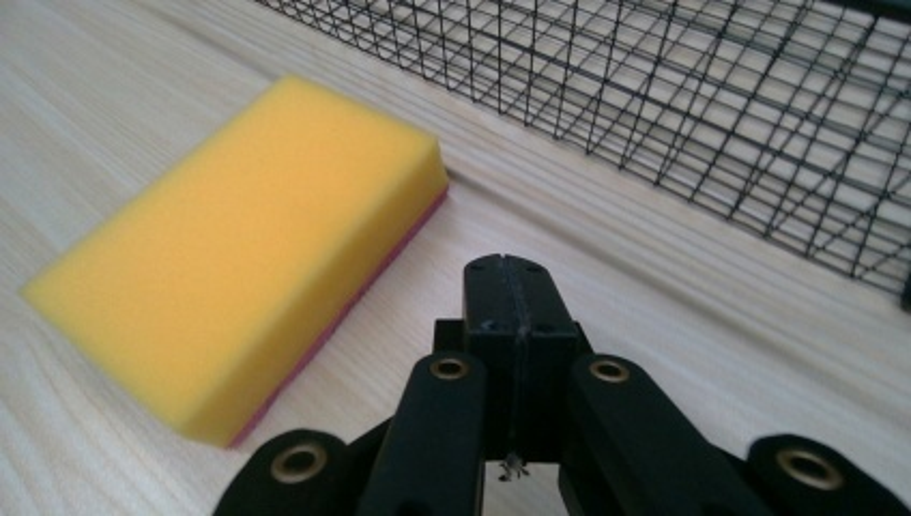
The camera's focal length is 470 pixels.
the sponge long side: 4 inches
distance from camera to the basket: 7 inches
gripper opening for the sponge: 3 inches
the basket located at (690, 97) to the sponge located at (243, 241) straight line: 7 inches
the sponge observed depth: 5 inches
